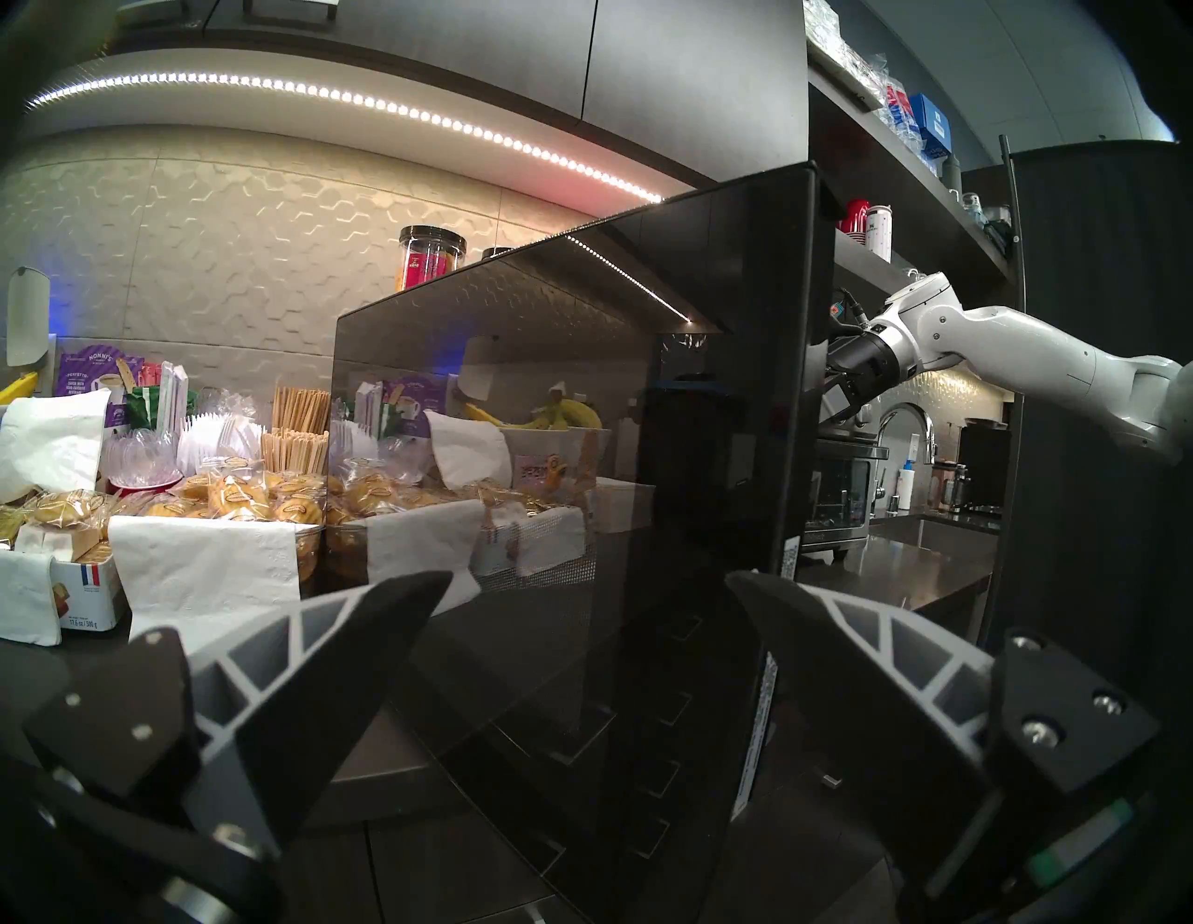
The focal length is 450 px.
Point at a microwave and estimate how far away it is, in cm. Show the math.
Location: (842, 470)
Edge pixels: (837, 552), (854, 438)
Apparent span = sqrt((854 - 837)^2 + (552 - 438)^2) = 115 px
Physical span: about 22.0 cm
Depth = focal length * physical span / apparent span = 450 * 22.0 / 115 = 86.1 cm
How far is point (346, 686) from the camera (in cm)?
7.8
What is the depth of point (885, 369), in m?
0.452
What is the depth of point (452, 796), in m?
0.283
